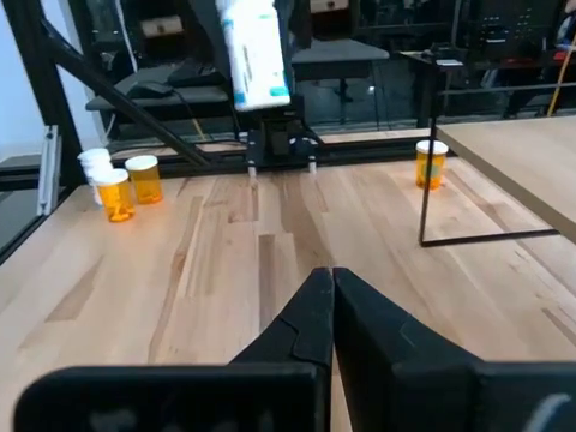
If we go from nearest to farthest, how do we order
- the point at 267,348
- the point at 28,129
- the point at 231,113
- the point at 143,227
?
the point at 267,348, the point at 143,227, the point at 231,113, the point at 28,129

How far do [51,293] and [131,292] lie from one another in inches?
3.46

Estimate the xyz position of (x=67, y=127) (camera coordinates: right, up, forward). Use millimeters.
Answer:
(-355, 143, 635)

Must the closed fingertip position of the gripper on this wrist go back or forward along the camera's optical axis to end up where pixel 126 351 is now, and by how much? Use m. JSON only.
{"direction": "forward", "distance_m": 0.235}

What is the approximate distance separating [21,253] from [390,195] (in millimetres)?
499

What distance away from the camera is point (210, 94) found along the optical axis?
1001 millimetres

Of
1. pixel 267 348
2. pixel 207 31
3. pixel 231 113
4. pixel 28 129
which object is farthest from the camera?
pixel 28 129

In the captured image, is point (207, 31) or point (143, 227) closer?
point (207, 31)

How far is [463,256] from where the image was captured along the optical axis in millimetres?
433

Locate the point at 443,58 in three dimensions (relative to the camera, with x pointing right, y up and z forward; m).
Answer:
(0.884, 0.897, 2.173)

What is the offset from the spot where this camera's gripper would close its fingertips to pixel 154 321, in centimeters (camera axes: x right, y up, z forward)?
(-14.2, -8.2, 26.6)

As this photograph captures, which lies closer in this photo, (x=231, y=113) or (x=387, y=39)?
(x=231, y=113)

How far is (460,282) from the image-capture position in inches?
15.45

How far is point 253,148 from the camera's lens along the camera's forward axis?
0.716m

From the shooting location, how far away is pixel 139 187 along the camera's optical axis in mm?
584

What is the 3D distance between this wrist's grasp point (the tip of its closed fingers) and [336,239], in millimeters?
373

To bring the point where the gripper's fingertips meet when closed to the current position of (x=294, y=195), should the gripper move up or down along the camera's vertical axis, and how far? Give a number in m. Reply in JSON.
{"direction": "up", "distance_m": 0.051}

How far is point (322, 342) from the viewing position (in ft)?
0.210

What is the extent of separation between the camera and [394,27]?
3.211 m

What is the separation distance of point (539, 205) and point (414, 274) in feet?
0.596

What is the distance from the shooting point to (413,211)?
528mm

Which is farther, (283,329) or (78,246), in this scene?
(78,246)

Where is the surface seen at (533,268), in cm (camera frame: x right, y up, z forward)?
(26.3, -5.6, 40.6)

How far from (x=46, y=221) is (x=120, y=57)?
3.338 m

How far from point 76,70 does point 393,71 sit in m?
3.113

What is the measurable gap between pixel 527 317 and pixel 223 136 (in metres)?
0.821

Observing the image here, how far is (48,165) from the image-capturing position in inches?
24.29
